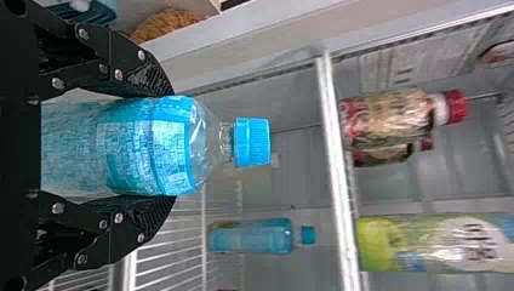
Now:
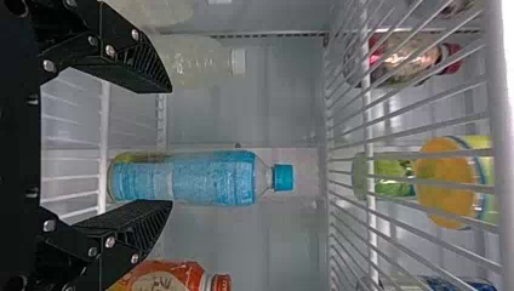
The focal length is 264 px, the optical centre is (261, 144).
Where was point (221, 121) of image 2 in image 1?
[278, 191]
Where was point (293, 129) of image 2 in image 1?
hidden
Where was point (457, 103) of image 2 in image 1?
[480, 157]
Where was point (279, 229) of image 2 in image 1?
[329, 274]
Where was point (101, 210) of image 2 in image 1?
[204, 257]
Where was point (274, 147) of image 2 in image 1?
[318, 208]
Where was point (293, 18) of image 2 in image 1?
[316, 118]
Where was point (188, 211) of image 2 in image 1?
[261, 258]
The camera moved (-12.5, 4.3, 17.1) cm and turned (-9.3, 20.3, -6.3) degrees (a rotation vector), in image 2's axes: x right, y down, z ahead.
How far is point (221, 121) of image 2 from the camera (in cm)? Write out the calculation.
Same point in image 1: (278, 191)
Lens distortion: small
With the camera's turn undone = (278, 191) rotated by (9.3, -20.3, 6.3) degrees = (180, 145)
Parallax in x = 180 - 221 = -41 px
Pixels from centre = 180 - 261 = -81 px
Depth = (focal length × move right - pixels from centre × move ahead) / parallax = (264 × (-12.5) - (-81) × 17.1) / (-41) = (-3300 - (-1385.1)) / (-41) = -1914.9 / (-41) = 46.7 cm
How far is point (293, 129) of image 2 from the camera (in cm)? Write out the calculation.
Same point in image 1: hidden, so can't triangulate
Depth by eye ≈ 46.5 cm
